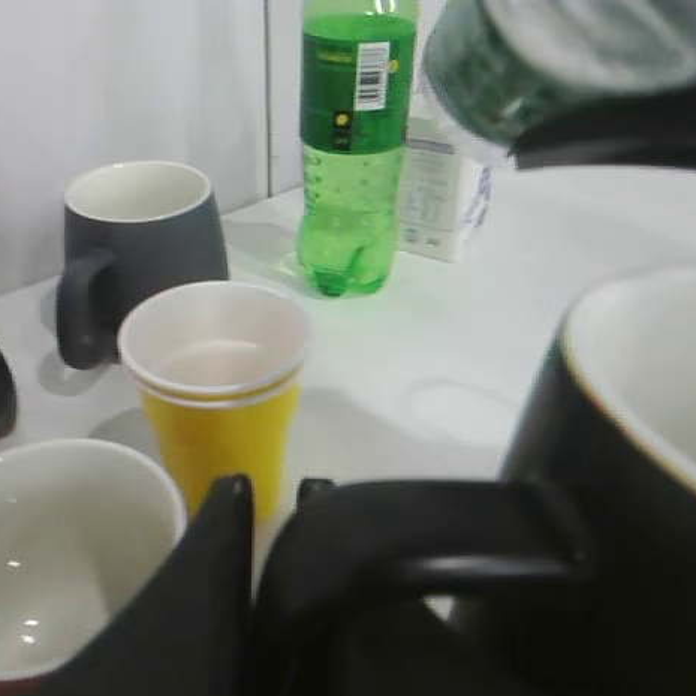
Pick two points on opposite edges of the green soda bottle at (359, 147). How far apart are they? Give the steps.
True size: about 5.5 cm
Edges: (303, 146), (402, 148)
Apparent size = sqrt((402 - 303)^2 + (148 - 146)^2) = 99 px
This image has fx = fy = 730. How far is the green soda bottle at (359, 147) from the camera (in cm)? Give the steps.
Distance = focal length * true size / apparent size = 730 * 5.5 / 99 = 40.6 cm
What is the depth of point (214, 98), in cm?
51.6
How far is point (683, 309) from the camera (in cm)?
10.4
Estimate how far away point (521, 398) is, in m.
0.37
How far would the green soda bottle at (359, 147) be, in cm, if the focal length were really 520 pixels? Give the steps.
Distance = focal length * true size / apparent size = 520 * 5.5 / 99 = 28.9 cm
